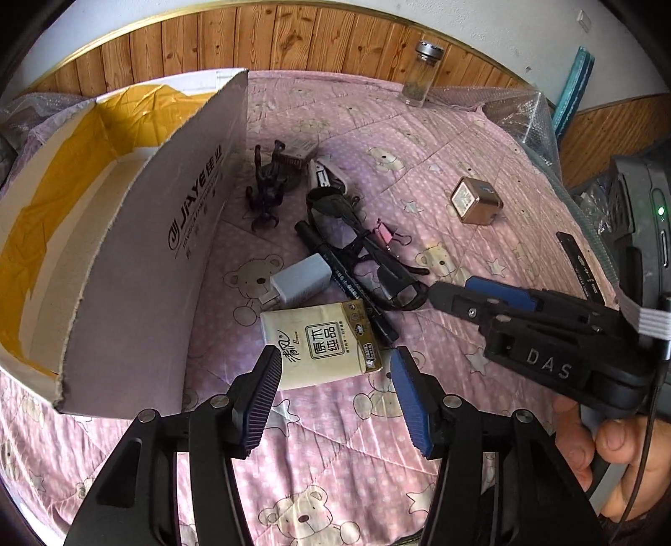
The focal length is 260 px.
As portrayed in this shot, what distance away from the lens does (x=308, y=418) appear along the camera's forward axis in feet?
0.532

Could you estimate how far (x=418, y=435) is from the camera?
0.072m

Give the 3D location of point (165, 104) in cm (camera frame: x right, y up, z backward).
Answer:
(-20.2, 21.4, -19.9)

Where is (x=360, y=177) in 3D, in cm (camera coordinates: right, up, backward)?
(3.1, 13.3, -29.9)

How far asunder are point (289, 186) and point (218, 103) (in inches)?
5.15

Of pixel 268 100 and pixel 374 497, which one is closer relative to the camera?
pixel 374 497

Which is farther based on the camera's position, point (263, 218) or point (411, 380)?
point (263, 218)

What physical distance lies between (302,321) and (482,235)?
0.262 metres

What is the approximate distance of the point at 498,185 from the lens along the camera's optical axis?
15.08 inches

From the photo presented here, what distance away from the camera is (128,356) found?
0.279ft

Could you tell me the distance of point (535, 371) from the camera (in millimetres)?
74

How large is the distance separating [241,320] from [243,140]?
0.201 m

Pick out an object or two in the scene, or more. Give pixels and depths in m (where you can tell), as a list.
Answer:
- open cardboard box (126, 252): 0.082 m
- pink binder clip (388, 235): 0.246 m
- cream tissue pack (319, 345): 0.166 m
- black marker (348, 286): 0.207 m
- white charger (300, 279): 0.185 m
- black strip (579, 265)

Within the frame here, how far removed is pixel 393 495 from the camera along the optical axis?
5.43 inches

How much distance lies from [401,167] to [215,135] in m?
0.257

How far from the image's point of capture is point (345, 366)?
163 millimetres

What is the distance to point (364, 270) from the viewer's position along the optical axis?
0.232 m

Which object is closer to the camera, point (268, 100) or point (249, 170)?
point (249, 170)
